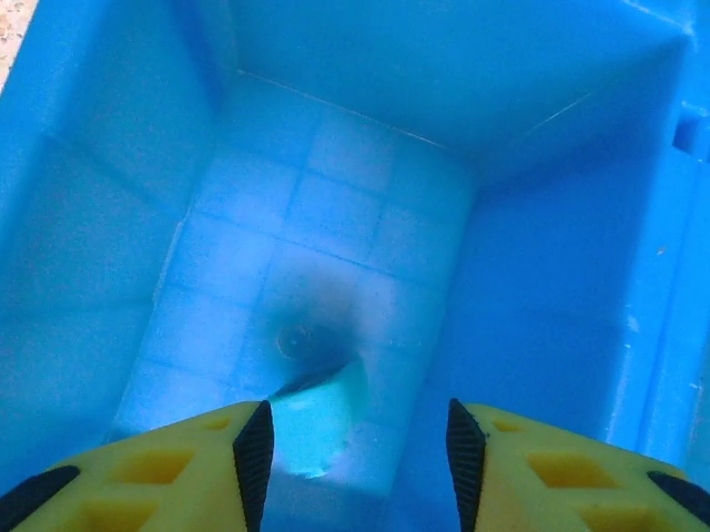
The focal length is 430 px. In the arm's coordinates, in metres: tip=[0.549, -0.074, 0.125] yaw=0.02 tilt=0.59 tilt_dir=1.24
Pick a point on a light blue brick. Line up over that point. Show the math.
Light blue brick: pixel (316, 427)
Where the gripper would land: (311, 359)
Error right in the picture ≈ 0.000 m
Error up in the picture ≈ -0.022 m
Picture right, in the arm's axes = (cos(yaw), sin(yaw)) = (cos(0.02), sin(0.02)) = (1.000, 0.020)
Picture up, in the arm's axes = (-sin(yaw), cos(yaw)) = (-0.020, 1.000)
Move = error right * picture right + error up * picture up = 0.000 * (1.000, 0.020) + (-0.022) * (-0.020, 1.000) = (0.000, -0.022) m
New position = tip + move = (0.549, -0.074) + (0.000, -0.022) = (0.549, -0.096) m
Length of the move = sqrt(0.000^2 + (-0.022)^2) = 0.022 m
Already lined up (within 0.02 m)? 0.022 >= 0.02, so no
